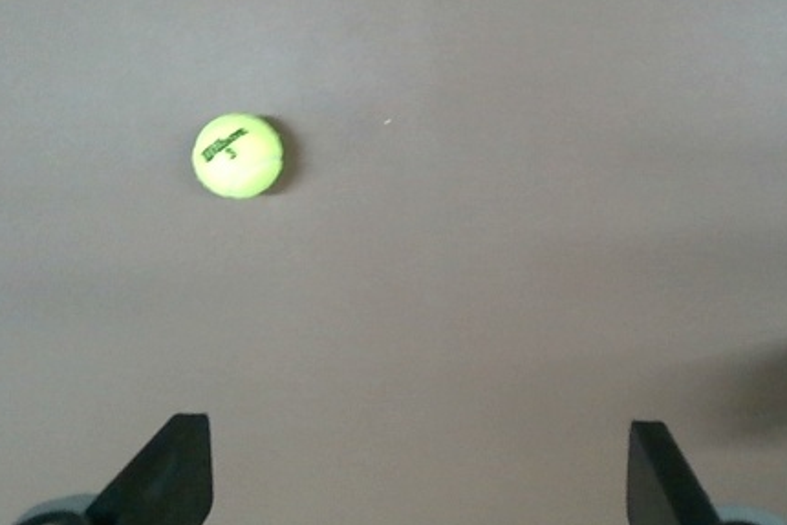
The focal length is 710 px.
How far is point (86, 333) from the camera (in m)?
0.641
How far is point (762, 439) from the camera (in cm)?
62.3
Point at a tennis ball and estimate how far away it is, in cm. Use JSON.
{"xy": [237, 156], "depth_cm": 55.4}
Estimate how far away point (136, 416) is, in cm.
64.8
